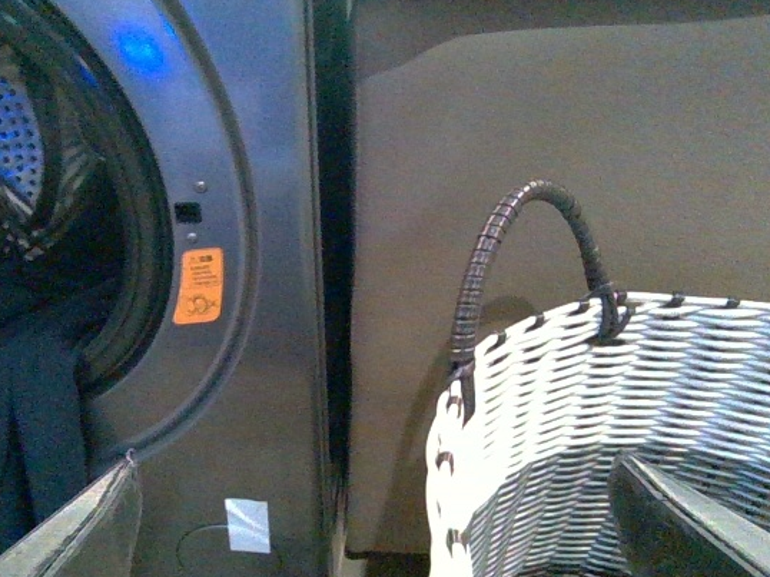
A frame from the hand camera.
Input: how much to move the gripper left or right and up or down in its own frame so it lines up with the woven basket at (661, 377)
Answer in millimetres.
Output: right: 199 millimetres, down: 118 millimetres
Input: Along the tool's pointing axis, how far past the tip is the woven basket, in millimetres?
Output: 207 millimetres
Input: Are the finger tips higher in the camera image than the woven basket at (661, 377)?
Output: no
